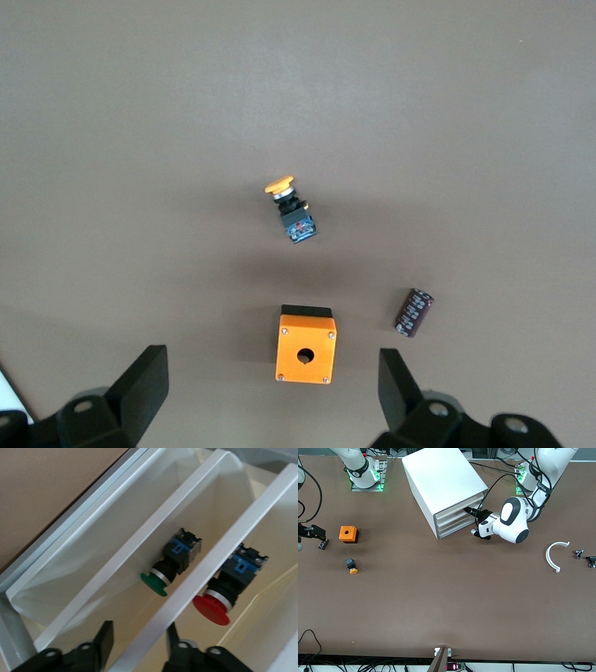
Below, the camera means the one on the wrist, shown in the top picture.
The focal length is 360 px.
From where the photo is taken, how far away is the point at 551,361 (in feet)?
1.748

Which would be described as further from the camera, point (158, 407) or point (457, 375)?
point (457, 375)

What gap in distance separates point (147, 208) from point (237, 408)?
1.073 ft

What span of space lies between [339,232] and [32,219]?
1.346 feet

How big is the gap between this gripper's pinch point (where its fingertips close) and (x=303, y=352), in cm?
32.1

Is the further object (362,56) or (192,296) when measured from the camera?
(192,296)

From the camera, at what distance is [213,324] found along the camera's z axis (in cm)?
51.3

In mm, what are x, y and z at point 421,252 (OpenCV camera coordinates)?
(165, 37, 491)

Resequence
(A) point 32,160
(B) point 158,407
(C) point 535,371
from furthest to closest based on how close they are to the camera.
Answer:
(C) point 535,371, (A) point 32,160, (B) point 158,407

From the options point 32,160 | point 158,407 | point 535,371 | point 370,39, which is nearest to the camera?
point 158,407

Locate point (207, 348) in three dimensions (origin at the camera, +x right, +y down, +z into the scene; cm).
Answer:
(-13.4, 17.8, 52.1)

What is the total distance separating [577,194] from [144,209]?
0.575 m

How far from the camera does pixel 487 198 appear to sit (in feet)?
1.557

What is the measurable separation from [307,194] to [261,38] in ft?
0.645

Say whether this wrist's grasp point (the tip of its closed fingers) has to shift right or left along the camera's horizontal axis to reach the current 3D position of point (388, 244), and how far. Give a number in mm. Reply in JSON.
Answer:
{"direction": "right", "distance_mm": 129}

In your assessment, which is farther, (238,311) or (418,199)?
(238,311)

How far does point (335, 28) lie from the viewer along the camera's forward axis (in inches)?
16.75

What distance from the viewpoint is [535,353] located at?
0.530 metres

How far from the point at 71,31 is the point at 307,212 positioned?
355 millimetres

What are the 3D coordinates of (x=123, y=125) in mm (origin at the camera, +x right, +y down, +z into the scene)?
(-221, -125, 449)

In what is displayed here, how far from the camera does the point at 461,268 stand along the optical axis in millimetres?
497

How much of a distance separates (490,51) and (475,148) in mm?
115

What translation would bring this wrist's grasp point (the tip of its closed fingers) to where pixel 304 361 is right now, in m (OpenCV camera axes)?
(0.017, 0.115, 0.297)

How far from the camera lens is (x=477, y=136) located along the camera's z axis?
45.6 cm

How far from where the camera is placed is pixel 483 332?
520 millimetres

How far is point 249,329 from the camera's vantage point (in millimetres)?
514

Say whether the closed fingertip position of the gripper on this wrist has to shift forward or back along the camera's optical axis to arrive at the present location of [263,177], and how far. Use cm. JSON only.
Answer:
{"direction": "forward", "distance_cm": 30.2}
